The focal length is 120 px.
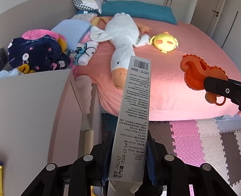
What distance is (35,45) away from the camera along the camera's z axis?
40.4 centimetres

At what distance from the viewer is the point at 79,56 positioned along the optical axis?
67.7cm

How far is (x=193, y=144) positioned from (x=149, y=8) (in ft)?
5.721

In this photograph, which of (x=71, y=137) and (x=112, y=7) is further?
(x=112, y=7)

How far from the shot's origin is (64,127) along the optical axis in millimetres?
238

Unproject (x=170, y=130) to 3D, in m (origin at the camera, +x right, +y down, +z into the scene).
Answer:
(0.424, 0.273, 0.969)

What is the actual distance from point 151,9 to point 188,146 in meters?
1.733

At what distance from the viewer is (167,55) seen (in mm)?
860

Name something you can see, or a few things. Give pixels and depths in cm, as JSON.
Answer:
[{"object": "long grey carton", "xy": [130, 131], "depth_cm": 9.9}]

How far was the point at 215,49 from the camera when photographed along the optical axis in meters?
1.083

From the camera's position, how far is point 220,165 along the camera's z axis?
731mm

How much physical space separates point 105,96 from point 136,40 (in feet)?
1.618

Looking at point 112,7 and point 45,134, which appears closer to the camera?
point 45,134

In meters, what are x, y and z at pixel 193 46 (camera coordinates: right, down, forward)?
(0.727, -0.532, 1.026)

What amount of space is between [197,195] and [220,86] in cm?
11.1

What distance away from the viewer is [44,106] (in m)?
0.213

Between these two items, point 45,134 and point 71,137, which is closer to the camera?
point 45,134

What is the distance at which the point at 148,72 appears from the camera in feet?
0.456
